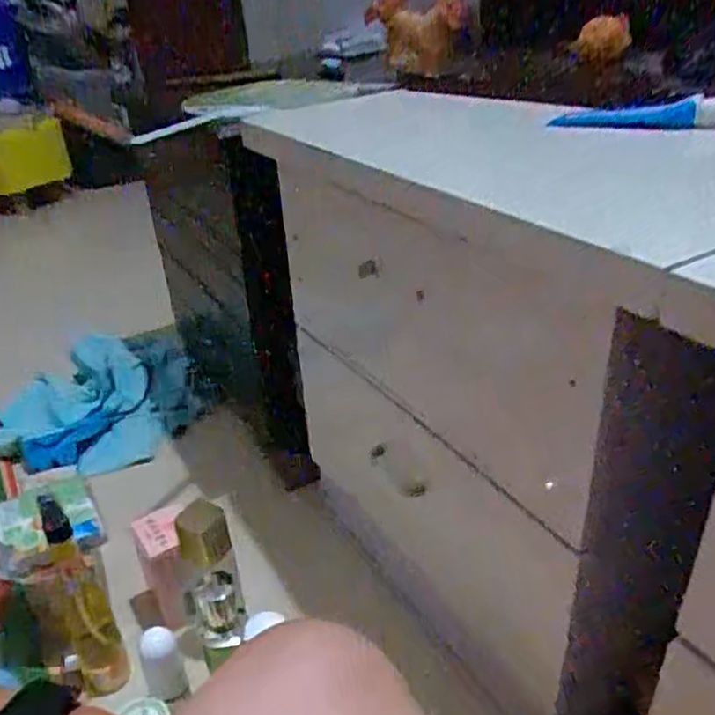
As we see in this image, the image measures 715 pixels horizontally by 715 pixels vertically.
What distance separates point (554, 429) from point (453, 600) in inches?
9.48

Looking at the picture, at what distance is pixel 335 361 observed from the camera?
0.880m

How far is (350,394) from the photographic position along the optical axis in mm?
909

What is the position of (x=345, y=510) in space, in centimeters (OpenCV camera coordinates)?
(-1.6, 19.4, 86.7)

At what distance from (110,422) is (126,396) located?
6.0 centimetres

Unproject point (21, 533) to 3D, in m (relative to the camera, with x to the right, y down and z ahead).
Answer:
(-0.330, 0.172, 0.650)

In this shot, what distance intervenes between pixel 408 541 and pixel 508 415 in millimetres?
199

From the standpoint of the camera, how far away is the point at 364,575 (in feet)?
2.797

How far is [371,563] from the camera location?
85.4cm

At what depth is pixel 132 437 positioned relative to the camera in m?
1.011

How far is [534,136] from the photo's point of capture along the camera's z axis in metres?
0.706

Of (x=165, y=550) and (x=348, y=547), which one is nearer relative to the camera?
(x=165, y=550)

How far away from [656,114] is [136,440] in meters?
0.796

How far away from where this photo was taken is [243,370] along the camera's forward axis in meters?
1.027

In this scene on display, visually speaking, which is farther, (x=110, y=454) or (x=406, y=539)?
(x=110, y=454)

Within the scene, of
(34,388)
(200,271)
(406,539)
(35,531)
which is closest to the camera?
(35,531)

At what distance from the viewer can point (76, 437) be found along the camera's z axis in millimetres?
1010

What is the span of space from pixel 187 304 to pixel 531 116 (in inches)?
22.07

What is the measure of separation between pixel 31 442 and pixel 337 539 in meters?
0.485

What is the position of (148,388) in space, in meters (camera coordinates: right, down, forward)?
(-0.330, 0.049, 1.066)

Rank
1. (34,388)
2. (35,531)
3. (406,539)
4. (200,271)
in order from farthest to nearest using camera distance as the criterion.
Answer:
(34,388)
(200,271)
(406,539)
(35,531)

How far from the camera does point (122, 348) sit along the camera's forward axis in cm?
107.3

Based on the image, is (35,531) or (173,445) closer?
(35,531)
